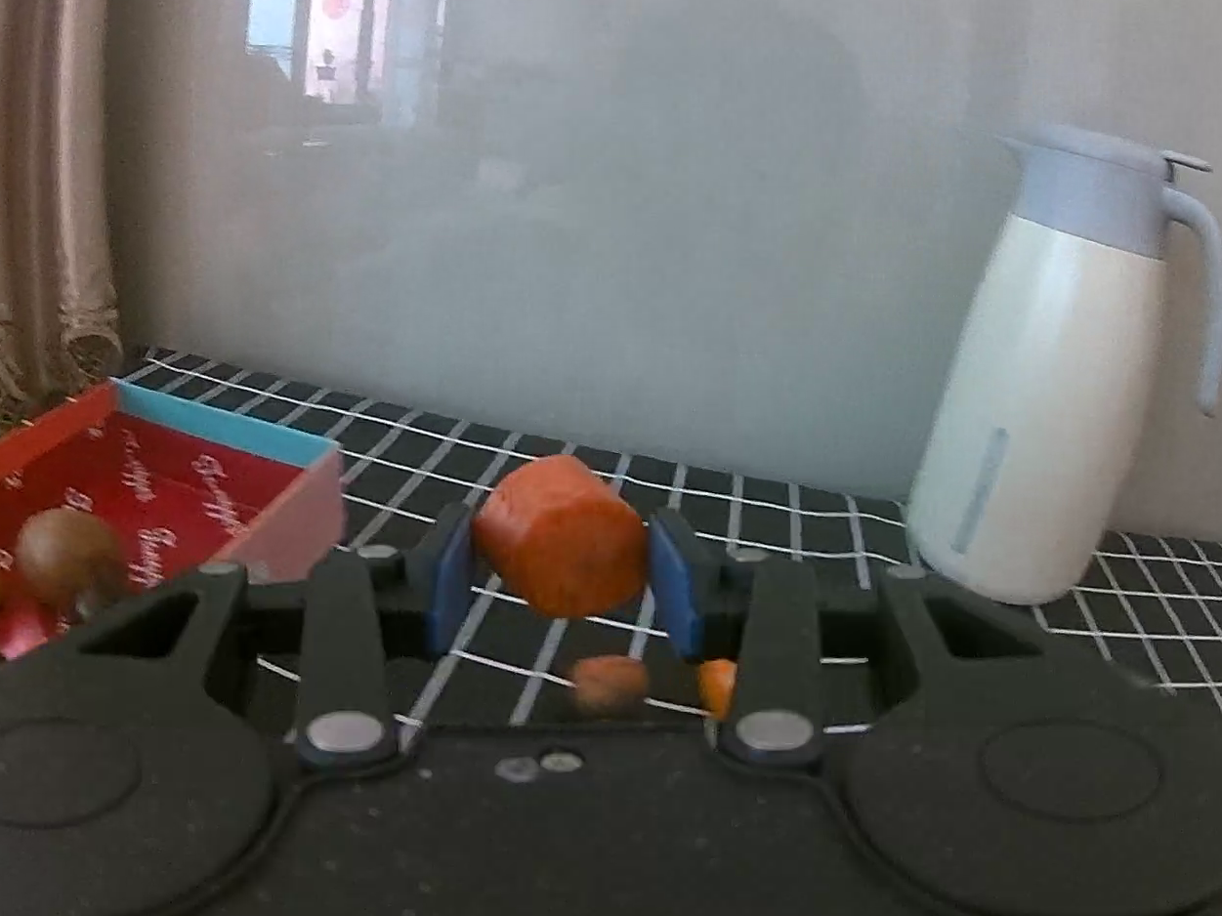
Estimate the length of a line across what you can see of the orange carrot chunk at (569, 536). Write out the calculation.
Physical size ~ 2.4 cm
Edge pixels: (517, 592), (612, 492)
Apparent size = sqrt((612 - 517)**2 + (592 - 492)**2) = 138 px
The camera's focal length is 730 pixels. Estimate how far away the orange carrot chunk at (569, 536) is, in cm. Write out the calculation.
Depth = focal length * physical size / apparent size = 730 * 2.4 / 138 = 12.7 cm
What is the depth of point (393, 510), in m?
0.394
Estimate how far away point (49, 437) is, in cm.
32.0
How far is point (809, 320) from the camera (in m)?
0.450
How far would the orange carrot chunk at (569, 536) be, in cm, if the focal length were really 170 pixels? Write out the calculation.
Depth = focal length * physical size / apparent size = 170 * 2.4 / 138 = 3.0 cm
